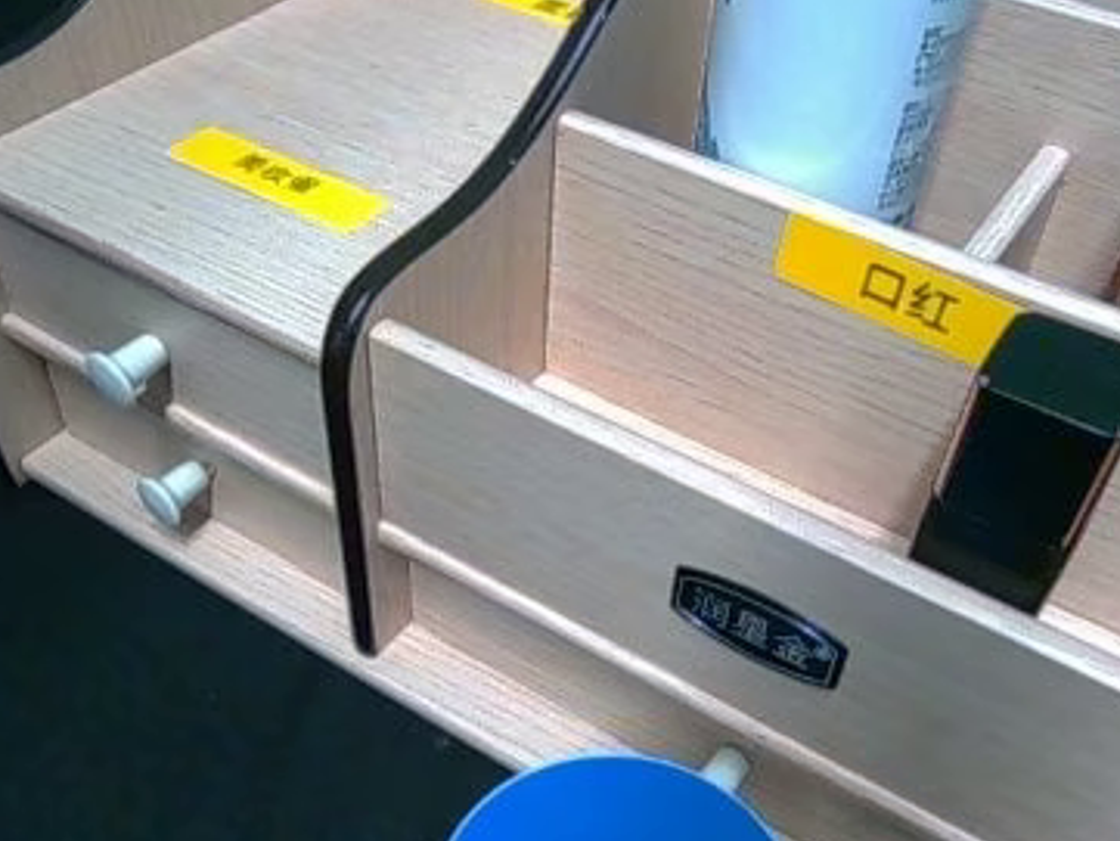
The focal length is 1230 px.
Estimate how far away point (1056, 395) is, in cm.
15.3
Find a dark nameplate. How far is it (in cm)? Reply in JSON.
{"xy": [715, 606], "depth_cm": 19.5}
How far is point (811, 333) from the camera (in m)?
0.222
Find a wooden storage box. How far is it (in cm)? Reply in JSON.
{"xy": [352, 134], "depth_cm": 26.2}
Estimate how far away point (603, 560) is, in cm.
20.5
